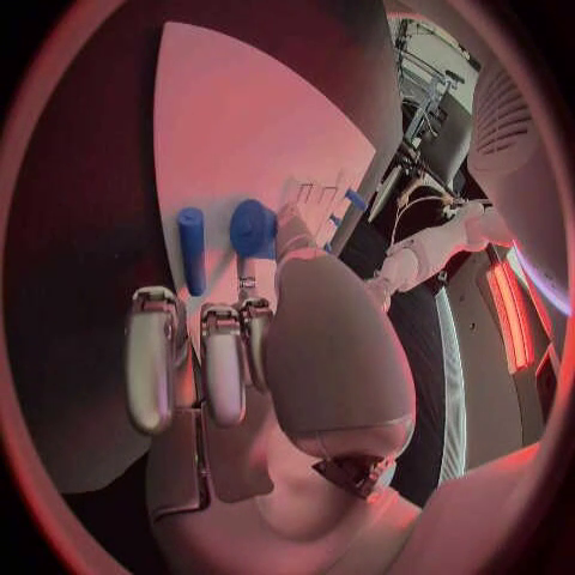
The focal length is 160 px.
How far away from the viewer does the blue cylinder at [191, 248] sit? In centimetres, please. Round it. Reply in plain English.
The blue cylinder at [191, 248] sits 8cm from the camera.
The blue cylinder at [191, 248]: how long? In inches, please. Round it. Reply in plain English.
The object referred to as the blue cylinder at [191, 248] is roughly 2in long.
